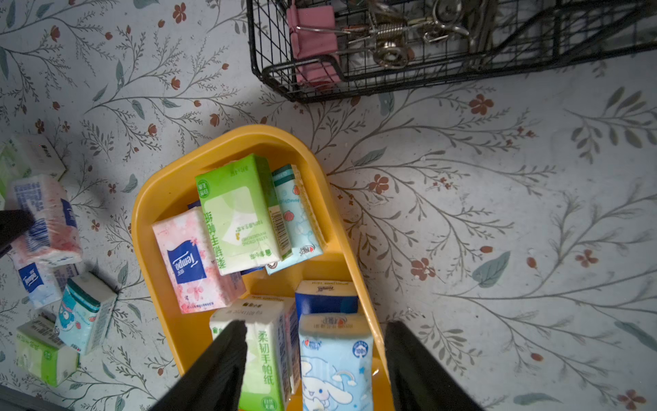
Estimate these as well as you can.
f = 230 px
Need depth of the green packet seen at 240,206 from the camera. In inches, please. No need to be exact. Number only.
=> 7
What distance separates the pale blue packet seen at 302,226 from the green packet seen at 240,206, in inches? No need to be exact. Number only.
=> 2
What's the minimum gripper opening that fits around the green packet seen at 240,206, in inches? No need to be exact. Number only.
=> 2
